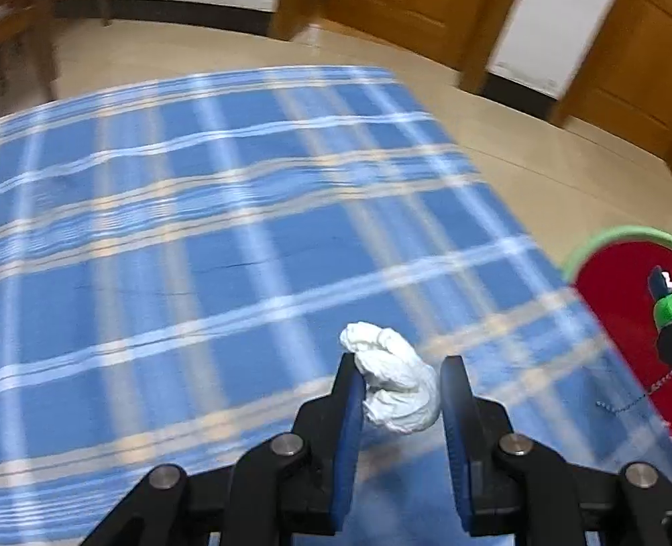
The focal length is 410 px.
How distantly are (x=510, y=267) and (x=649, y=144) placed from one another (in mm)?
2268

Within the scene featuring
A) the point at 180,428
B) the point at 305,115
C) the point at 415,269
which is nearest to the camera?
the point at 180,428

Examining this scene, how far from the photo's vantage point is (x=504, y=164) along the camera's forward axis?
1.322 m

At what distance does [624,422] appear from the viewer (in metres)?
0.180

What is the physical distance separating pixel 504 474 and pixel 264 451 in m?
0.050

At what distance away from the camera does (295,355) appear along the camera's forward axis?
0.622ft

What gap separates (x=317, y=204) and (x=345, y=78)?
0.184 metres

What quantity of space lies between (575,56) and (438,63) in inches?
26.41

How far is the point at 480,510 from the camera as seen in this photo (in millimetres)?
63

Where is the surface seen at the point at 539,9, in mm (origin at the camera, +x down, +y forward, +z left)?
(-1069, 1252, -771)

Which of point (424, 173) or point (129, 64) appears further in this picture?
point (129, 64)

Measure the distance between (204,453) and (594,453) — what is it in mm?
189

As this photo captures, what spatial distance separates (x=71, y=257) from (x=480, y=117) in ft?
5.321

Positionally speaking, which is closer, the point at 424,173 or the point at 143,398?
the point at 143,398

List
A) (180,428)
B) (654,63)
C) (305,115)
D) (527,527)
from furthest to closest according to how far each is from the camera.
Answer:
(654,63), (305,115), (180,428), (527,527)

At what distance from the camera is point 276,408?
0.568 ft

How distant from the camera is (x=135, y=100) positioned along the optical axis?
0.298 metres

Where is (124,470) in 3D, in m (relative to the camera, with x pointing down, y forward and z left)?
(0.082, 0.144, 0.093)

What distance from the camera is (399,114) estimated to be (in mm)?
336

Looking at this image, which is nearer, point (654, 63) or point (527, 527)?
point (527, 527)

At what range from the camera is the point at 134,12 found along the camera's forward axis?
1.669m

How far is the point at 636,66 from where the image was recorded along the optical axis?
1422 millimetres

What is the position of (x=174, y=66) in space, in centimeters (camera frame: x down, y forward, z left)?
(-80.9, 142.6, 68.4)
